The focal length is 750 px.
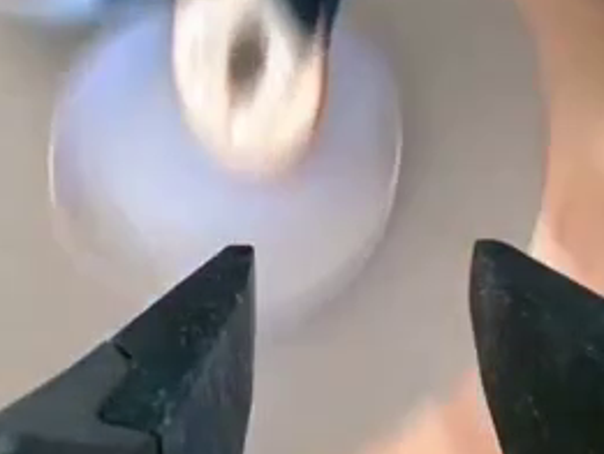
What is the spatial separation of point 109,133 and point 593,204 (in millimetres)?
263

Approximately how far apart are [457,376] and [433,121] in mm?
132

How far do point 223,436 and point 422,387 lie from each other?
1.030ft

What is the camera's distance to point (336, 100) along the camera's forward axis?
0.406 m

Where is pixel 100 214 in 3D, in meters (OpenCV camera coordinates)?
(-0.111, -0.008, 0.416)

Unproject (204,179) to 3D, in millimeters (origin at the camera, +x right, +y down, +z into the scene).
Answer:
(-53, -26, 411)

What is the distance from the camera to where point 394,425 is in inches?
15.03

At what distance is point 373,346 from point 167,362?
1.070ft

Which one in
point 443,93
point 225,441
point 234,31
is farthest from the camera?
point 443,93

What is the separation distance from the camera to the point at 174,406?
0.206ft

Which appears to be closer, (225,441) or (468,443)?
(225,441)

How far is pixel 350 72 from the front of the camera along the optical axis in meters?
0.411

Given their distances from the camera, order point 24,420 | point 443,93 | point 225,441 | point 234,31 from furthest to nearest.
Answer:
point 443,93 > point 234,31 > point 225,441 > point 24,420

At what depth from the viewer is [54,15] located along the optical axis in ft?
1.395

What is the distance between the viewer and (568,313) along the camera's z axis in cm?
8.1

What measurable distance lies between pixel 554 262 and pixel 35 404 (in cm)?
35.6

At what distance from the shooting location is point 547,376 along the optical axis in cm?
8.6

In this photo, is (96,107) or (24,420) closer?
(24,420)

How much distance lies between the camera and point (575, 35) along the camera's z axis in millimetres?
406

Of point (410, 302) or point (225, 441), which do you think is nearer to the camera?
point (225, 441)

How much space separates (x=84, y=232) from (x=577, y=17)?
296 mm

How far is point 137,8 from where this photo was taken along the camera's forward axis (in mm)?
438

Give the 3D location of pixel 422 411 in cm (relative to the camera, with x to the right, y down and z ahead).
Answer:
(5.9, 8.9, 38.1)
